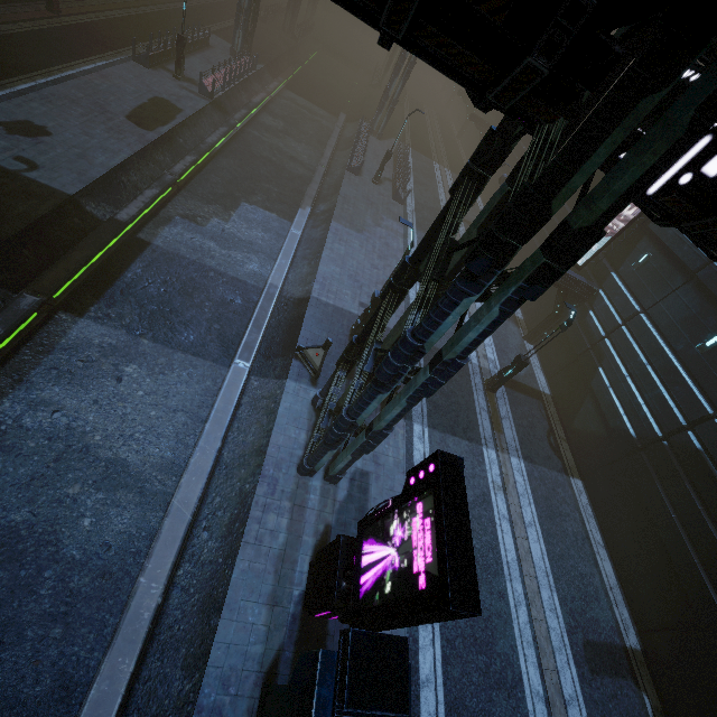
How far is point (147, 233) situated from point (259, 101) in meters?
20.1

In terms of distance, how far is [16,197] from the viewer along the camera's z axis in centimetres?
1288

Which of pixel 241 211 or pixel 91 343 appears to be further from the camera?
pixel 241 211

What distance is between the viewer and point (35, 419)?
395 inches

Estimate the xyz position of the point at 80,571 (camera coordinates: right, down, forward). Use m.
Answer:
(-6.66, 5.10, 8.57)

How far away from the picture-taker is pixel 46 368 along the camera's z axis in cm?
1095

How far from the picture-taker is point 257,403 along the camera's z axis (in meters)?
13.0

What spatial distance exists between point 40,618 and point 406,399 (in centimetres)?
935

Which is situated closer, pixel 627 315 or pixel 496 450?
pixel 496 450

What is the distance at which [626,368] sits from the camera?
16953 mm

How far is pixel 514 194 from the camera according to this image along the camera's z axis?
16.4 ft

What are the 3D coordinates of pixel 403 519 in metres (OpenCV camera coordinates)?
(0.83, 2.95, 6.57)

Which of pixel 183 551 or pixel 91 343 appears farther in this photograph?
pixel 91 343

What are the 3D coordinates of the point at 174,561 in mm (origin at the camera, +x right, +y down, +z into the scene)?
(-4558, 5029, 8867)

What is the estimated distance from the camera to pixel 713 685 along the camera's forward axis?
11016 millimetres

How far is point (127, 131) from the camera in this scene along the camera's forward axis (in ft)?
59.6

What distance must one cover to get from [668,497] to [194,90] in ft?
113

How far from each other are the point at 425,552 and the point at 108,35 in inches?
1382

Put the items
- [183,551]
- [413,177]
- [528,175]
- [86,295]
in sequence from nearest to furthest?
1. [528,175]
2. [183,551]
3. [86,295]
4. [413,177]

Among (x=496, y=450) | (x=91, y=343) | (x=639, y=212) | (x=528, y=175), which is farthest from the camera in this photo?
(x=639, y=212)

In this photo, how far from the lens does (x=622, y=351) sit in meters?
17.4

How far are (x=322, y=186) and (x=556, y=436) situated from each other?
2236 cm

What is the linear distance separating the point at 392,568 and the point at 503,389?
14.5m
